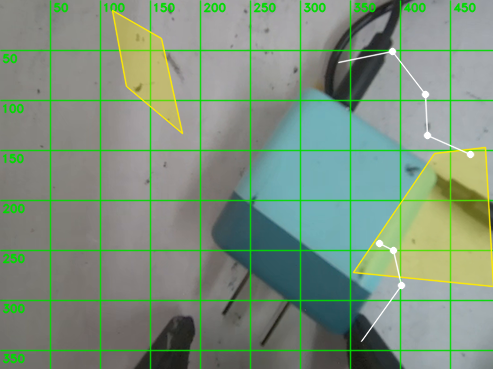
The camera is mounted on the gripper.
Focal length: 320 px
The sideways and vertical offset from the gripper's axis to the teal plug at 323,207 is 1.4cm to the right and 4.3cm up.
